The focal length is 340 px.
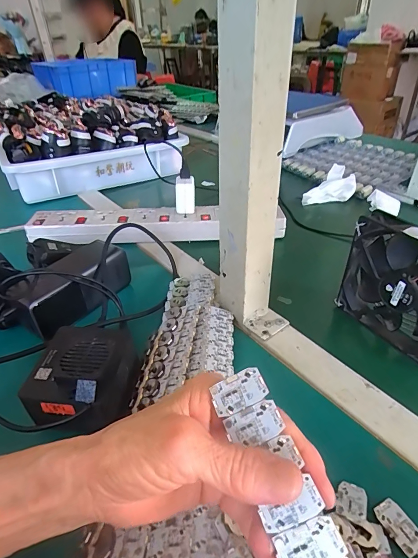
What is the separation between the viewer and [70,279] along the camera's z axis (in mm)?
356

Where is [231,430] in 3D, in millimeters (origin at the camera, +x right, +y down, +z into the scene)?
(12, 78, 175)

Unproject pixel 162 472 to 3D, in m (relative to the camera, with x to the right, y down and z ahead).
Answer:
(-0.021, 0.087, 0.153)

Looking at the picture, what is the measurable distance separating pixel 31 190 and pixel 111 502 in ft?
2.142

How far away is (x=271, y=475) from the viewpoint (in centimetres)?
14.9

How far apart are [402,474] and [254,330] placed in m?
0.171

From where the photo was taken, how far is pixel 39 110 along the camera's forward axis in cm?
94.0

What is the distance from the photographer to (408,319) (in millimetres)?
352

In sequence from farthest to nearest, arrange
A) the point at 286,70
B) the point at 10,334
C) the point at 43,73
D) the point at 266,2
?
the point at 43,73
the point at 10,334
the point at 286,70
the point at 266,2

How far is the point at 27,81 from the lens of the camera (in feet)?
5.710

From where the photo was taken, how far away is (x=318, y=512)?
154 millimetres

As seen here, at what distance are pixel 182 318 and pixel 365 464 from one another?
198 millimetres

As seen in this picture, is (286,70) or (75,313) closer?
(286,70)

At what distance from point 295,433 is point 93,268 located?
289 millimetres

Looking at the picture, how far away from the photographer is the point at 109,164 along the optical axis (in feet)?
2.264

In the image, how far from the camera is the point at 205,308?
35.9cm

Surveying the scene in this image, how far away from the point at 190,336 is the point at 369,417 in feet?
0.550

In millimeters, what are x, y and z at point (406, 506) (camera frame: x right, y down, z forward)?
(132, 152, 228)

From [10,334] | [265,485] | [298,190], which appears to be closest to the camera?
[265,485]

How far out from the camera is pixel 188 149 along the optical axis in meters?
0.903

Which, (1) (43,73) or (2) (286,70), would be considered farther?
(1) (43,73)

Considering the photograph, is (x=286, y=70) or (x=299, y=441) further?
(x=286, y=70)

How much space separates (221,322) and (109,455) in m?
0.208
